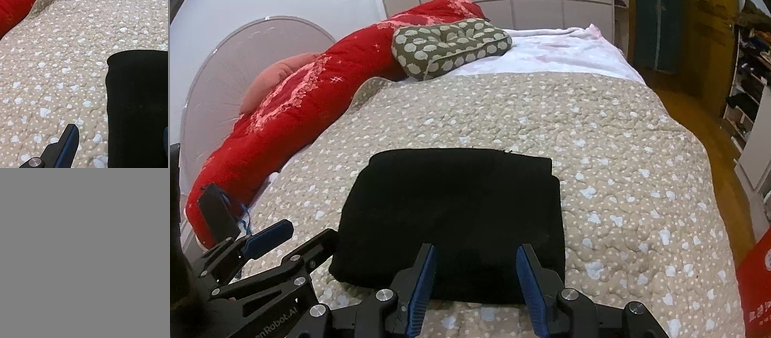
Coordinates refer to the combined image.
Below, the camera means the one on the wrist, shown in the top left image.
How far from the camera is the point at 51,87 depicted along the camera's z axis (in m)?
0.279

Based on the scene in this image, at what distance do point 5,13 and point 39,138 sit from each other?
0.390 metres

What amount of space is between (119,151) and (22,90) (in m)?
0.196

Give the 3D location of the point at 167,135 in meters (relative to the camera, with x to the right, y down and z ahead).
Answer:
(0.053, 0.034, 0.102)

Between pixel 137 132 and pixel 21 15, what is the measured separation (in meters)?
0.490

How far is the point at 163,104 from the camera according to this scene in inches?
6.26

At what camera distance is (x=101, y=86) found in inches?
10.39

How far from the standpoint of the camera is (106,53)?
321mm

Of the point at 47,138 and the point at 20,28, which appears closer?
the point at 47,138

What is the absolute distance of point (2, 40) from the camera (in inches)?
17.14

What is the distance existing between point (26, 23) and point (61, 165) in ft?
1.594

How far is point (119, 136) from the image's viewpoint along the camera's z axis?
156mm

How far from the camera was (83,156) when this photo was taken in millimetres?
189

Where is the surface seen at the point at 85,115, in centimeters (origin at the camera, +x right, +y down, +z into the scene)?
(0.2, 4.0, 22.8)

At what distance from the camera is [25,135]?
222 mm

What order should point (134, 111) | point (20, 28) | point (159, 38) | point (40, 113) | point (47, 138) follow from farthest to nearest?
point (20, 28) > point (159, 38) > point (40, 113) > point (47, 138) > point (134, 111)

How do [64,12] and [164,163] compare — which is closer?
[164,163]
